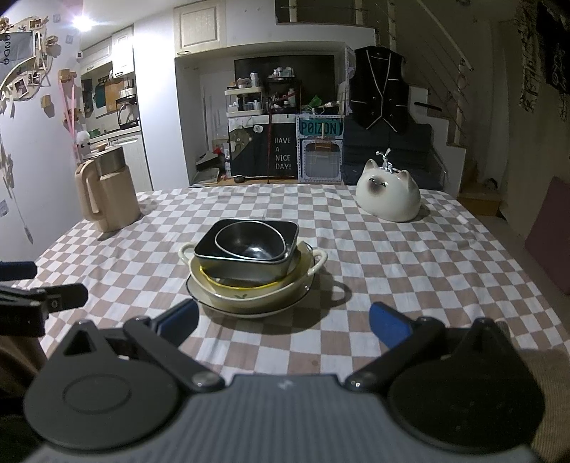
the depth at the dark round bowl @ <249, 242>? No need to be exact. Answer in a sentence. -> The camera depth at the dark round bowl @ <249, 242> is 40 centimeters.
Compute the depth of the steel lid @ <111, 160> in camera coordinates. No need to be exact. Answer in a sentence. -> The distance from the camera to the steel lid @ <111, 160> comes out to 55 centimeters.
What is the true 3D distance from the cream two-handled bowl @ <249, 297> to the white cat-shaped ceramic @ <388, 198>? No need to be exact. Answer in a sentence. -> Between the cream two-handled bowl @ <249, 297> and the white cat-shaped ceramic @ <388, 198>, the distance is 41 centimeters.
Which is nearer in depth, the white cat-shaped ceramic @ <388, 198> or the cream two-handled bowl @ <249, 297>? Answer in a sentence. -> The white cat-shaped ceramic @ <388, 198> and the cream two-handled bowl @ <249, 297> differ in depth, and the closer of them is the cream two-handled bowl.
